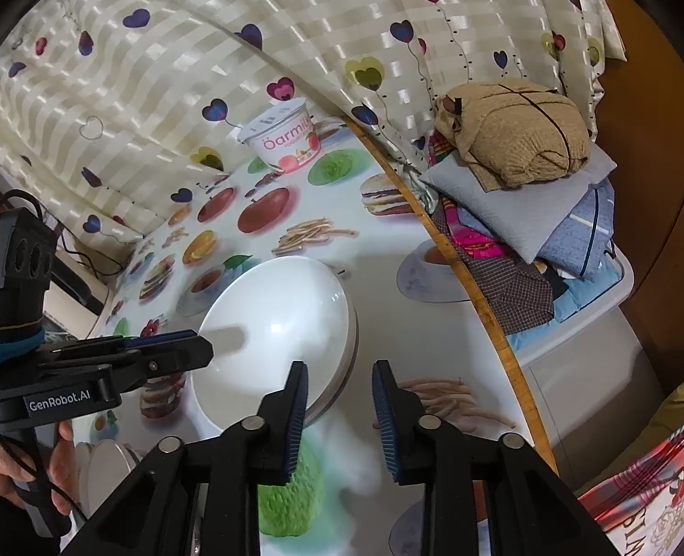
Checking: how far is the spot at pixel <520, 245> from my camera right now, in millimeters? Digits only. 382
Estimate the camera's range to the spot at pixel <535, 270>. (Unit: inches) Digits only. 16.9
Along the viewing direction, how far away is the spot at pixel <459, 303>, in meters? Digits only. 0.173
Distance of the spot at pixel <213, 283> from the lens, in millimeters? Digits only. 303
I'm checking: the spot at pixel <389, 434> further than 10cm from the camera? No.
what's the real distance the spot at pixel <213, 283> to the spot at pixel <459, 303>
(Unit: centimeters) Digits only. 26.2
